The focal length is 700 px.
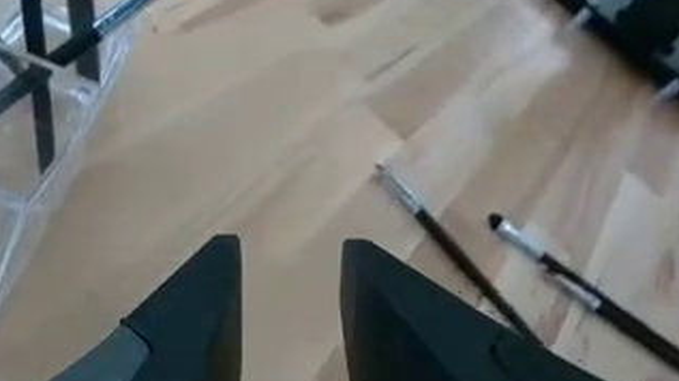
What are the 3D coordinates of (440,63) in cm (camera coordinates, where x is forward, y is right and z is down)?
(52.3, 7.2, -9.4)

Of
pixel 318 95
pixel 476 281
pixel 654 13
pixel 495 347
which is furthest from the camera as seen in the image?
pixel 654 13

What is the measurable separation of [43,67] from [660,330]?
38.8 centimetres

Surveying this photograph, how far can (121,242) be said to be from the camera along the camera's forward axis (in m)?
0.285

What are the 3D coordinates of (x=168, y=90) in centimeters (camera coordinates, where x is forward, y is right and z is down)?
(35.7, -9.1, -5.3)

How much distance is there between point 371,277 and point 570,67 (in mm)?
589

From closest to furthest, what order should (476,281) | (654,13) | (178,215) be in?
(178,215), (476,281), (654,13)

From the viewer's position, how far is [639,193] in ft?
1.803

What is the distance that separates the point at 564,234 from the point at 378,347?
15.66 inches

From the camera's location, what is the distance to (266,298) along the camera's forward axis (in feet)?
1.011

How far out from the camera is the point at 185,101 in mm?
359

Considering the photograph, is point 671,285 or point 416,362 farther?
point 671,285

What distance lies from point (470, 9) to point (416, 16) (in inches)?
3.11

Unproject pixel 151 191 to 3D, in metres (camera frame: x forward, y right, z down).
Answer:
(0.310, -0.087, 0.001)

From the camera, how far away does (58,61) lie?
246 millimetres

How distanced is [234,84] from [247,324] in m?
0.151

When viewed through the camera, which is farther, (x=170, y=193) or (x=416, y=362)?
(x=170, y=193)

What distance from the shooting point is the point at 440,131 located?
46.7cm

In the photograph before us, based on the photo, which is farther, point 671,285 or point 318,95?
point 671,285

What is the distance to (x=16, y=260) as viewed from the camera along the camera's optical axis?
0.242 meters

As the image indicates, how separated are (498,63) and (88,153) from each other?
36.8cm

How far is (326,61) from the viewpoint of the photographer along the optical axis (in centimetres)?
45.0

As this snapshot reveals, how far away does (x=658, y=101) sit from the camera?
0.680m
